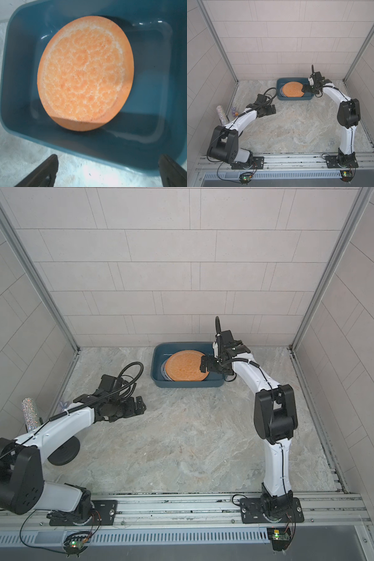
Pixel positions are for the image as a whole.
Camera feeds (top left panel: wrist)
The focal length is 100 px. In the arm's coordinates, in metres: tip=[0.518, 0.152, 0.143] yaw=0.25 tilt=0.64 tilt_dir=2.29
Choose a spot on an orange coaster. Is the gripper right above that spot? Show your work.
Orange coaster: at (85, 72)
Where the gripper would land: (128, 131)
Gap right in the picture ≈ -0.081 m
Gap up in the picture ≈ 0.106 m
Picture right, in the arm's axes = (cos(yaw), sin(yaw)) = (cos(0.25), sin(0.25)) = (0.969, 0.247)
Picture up, in the arm's axes = (-sin(yaw), cos(yaw)) = (-0.247, 0.969)
Move = gap right × picture right + gap up × picture up = -0.081 × (0.969, 0.247) + 0.106 × (-0.247, 0.969) = (-0.105, 0.083) m
Target = tip + move = (0.518, 0.152) + (-0.105, 0.083) = (0.413, 0.235) m
Length of the move = √((-0.105)² + 0.083²) = 0.134 m
Lined up (within 0.02 m)? 0.134 ≥ 0.02, so no
